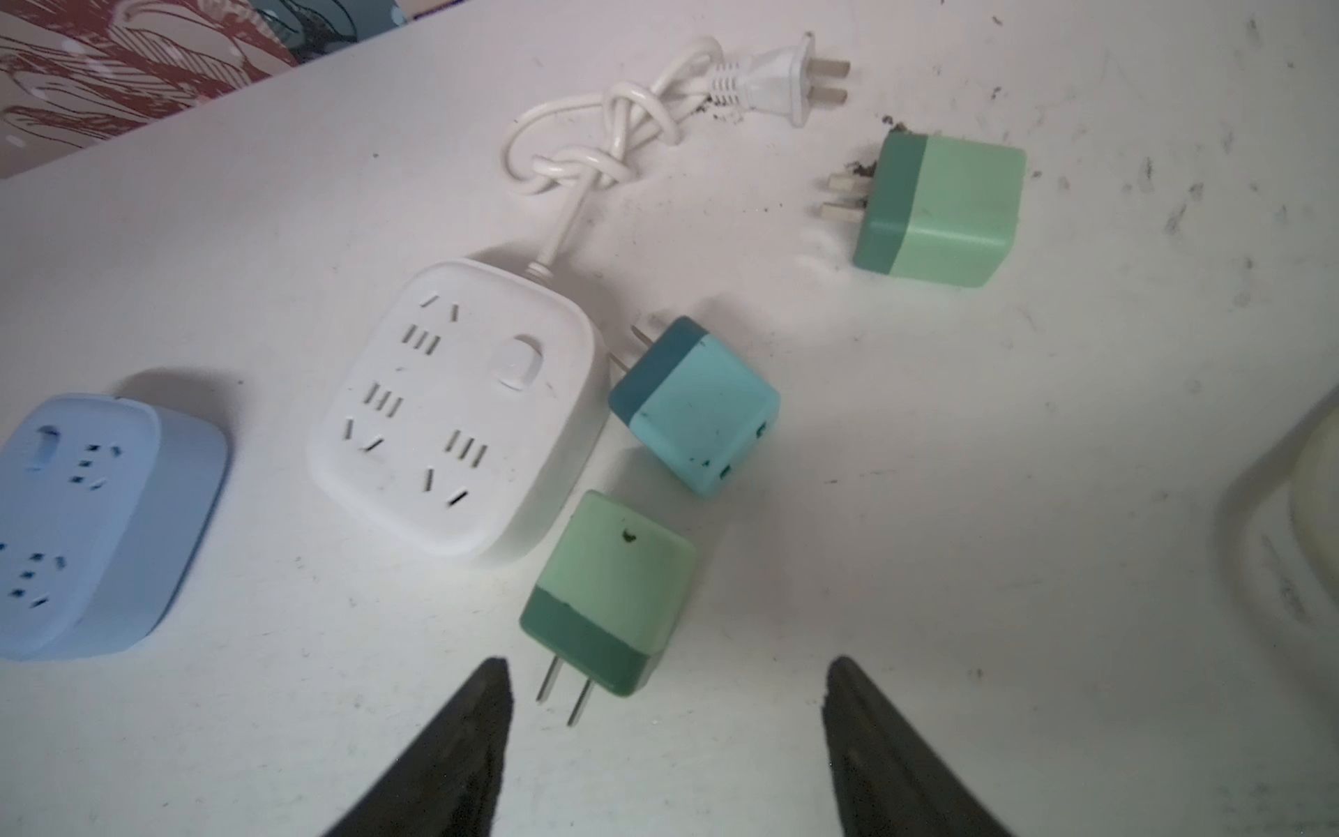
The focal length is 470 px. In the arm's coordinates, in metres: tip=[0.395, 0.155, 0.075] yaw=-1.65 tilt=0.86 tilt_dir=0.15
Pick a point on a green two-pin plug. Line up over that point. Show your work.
Green two-pin plug: pixel (612, 593)
Spot straight below the gripper: (711, 650)
Offset right in the picture ≈ -0.024 m
Offset up in the picture ≈ 0.016 m
Picture right, in the arm's axes = (cos(yaw), sin(yaw)) = (cos(-1.65), sin(-1.65)) = (-0.079, -0.997)
Picture up, in the arm's axes = (-sin(yaw), cos(yaw)) = (0.997, -0.079)
Move = offset right * picture right + offset up * picture up = -0.024 * (-0.079, -0.997) + 0.016 * (0.997, -0.079) = (0.018, 0.023) m
Target = tip + move = (0.395, 0.155) + (0.018, 0.023) = (0.413, 0.178) m
Distance to move = sqrt(0.018^2 + 0.023^2) = 0.029 m
Lined up before the move (within 0.02 m)? 0.029 >= 0.02, so no
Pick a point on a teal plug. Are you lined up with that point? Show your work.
Teal plug: pixel (696, 405)
Spot straight below the gripper: (711, 650)
Offset right in the picture ≈ 0.002 m
Offset up in the picture ≈ 0.068 m
Picture right, in the arm's axes = (cos(yaw), sin(yaw)) = (cos(-1.65), sin(-1.65)) = (-0.079, -0.997)
Picture up, in the arm's axes = (-sin(yaw), cos(yaw)) = (0.997, -0.079)
Move = offset right * picture right + offset up * picture up = 0.002 * (-0.079, -0.997) + 0.068 * (0.997, -0.079) = (0.068, -0.007) m
Target = tip + move = (0.395, 0.155) + (0.068, -0.007) = (0.463, 0.148) m
Distance to move = sqrt(0.068^2 + (-0.007)^2) = 0.068 m
Lined up (within 0.02 m)? 0.068 >= 0.02, so no
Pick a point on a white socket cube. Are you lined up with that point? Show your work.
White socket cube: pixel (457, 413)
Spot straight below the gripper: (711, 650)
Offset right in the picture ≈ -0.082 m
Offset up in the picture ≈ 0.072 m
Picture right, in the arm's axes = (cos(yaw), sin(yaw)) = (cos(-1.65), sin(-1.65)) = (-0.079, -0.997)
Picture up, in the arm's axes = (-sin(yaw), cos(yaw)) = (0.997, -0.079)
Move = offset right * picture right + offset up * picture up = -0.082 * (-0.079, -0.997) + 0.072 * (0.997, -0.079) = (0.078, 0.076) m
Target = tip + move = (0.395, 0.155) + (0.078, 0.076) = (0.473, 0.231) m
Distance to move = sqrt(0.078^2 + 0.076^2) = 0.109 m
Lined up (within 0.02 m)? 0.109 >= 0.02, so no
